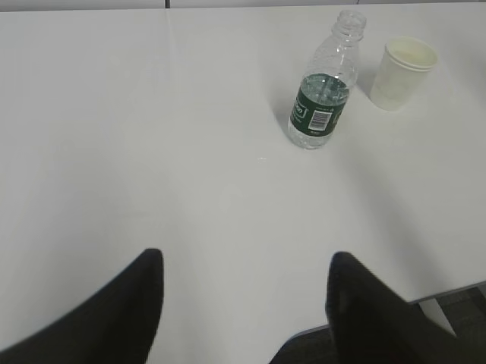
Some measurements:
Q: After rotating the image 360 degrees, is the cup on the right or left of the bottle seen at <331, 73>?
A: right
Q: If the image is turned a quarter turn clockwise, does the bottle seen at <331, 73> end up lower or higher than the cup?
A: higher
